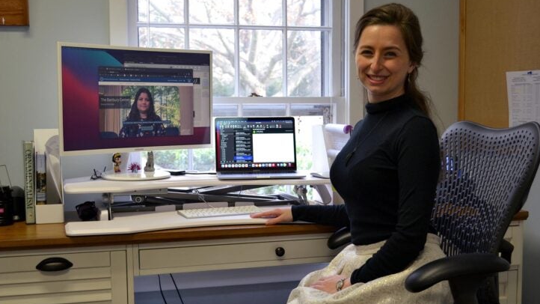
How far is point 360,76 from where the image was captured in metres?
1.63

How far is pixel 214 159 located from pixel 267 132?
38cm

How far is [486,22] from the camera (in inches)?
104

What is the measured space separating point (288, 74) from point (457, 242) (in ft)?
4.23

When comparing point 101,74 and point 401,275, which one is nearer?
point 401,275

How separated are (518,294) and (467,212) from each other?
79 centimetres

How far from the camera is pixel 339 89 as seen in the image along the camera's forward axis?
2723mm

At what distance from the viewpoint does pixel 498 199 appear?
4.83ft

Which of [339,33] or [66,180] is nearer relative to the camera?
[66,180]

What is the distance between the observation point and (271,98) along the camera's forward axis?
103 inches

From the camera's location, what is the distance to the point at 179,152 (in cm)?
257

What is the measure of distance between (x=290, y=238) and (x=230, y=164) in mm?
468

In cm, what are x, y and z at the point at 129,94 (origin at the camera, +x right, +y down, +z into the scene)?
(-53, -21, 215)

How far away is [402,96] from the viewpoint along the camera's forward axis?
1.62 m

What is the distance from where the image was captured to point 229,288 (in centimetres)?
263

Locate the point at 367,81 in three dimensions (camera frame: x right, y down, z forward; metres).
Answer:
(0.28, -0.20, 1.62)

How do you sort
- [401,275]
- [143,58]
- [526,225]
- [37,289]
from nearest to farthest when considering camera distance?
[401,275]
[37,289]
[143,58]
[526,225]

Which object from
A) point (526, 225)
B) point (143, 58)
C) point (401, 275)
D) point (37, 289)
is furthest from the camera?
point (526, 225)

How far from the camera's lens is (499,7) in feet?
8.44

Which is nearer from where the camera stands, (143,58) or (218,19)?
(143,58)

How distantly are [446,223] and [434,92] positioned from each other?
123cm

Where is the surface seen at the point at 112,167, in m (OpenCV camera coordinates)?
(-0.67, 0.07, 2.46)

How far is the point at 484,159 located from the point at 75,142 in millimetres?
1364
